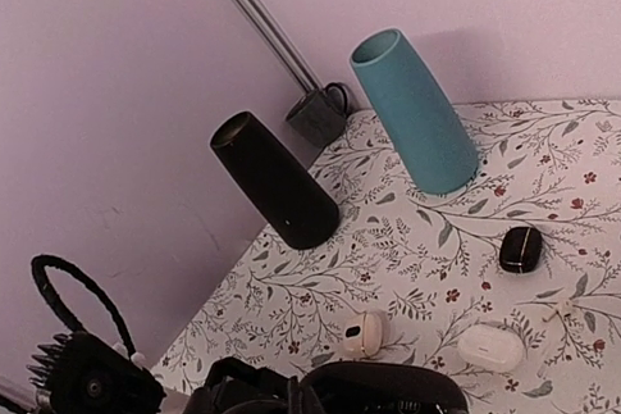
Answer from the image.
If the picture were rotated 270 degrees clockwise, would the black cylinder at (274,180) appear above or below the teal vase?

below

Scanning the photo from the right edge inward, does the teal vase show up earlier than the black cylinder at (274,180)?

yes

